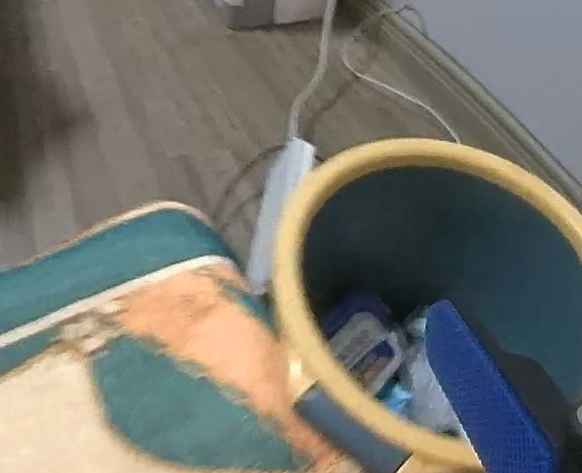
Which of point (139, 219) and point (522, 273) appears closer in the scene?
point (139, 219)

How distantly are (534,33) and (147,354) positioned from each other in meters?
0.684

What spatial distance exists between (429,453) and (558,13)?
0.635 m

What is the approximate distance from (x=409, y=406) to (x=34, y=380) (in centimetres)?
32.7

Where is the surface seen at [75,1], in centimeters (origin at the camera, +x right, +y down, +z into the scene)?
(-45.9, -50.2, 100.6)

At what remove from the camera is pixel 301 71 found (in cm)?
91.6

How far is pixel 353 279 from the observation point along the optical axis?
48.0 centimetres

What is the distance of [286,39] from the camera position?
983 millimetres

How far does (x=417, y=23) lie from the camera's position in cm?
91.4

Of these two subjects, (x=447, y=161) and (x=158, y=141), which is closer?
(x=447, y=161)

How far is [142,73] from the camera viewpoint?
86.1 centimetres

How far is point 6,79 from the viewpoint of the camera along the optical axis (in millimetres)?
809

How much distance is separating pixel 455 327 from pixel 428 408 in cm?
39.4

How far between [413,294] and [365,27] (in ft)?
2.244

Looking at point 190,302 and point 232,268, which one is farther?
point 232,268

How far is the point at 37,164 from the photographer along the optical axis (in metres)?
0.699

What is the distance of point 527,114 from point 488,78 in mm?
96

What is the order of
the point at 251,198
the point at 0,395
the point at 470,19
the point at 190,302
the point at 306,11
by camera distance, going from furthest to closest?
1. the point at 306,11
2. the point at 470,19
3. the point at 251,198
4. the point at 190,302
5. the point at 0,395

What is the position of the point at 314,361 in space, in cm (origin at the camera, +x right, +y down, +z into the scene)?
(1.3, 6.7, 28.0)

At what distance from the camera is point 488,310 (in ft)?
1.580

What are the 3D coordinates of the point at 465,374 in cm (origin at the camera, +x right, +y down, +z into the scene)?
(3.5, 2.8, 10.1)

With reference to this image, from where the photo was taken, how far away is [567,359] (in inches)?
14.58

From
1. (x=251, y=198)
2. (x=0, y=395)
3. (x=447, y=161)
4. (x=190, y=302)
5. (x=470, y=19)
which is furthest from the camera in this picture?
(x=470, y=19)
